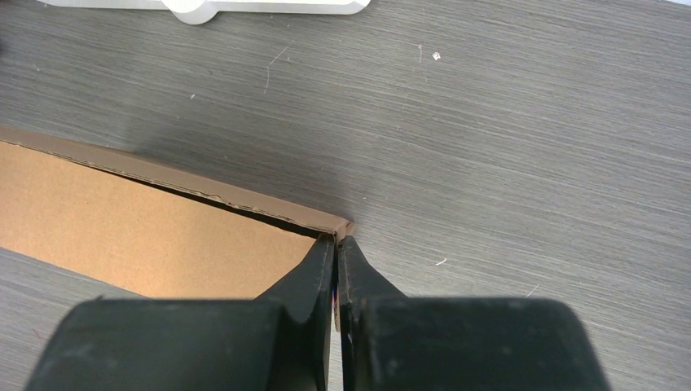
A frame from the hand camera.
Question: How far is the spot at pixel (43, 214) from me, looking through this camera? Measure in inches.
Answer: The z-distance from the camera to the spot at pixel (43, 214) is 7.8 inches.

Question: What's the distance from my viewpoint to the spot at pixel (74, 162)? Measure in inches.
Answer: From the viewpoint of this photo, the spot at pixel (74, 162) is 7.6 inches away.

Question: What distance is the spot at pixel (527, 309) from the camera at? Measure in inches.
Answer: Looking through the camera, the spot at pixel (527, 309) is about 1.3 inches away.

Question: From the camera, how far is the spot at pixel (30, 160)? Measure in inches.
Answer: The range from the camera to the spot at pixel (30, 160) is 7.7 inches.

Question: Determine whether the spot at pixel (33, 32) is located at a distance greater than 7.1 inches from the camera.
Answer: yes

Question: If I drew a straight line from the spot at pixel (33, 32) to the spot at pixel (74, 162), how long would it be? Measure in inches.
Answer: A string stretched from the spot at pixel (33, 32) to the spot at pixel (74, 162) would measure 12.9 inches.

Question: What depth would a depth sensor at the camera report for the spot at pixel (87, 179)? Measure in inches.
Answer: From where the picture was taken, the spot at pixel (87, 179) is about 7.6 inches away.

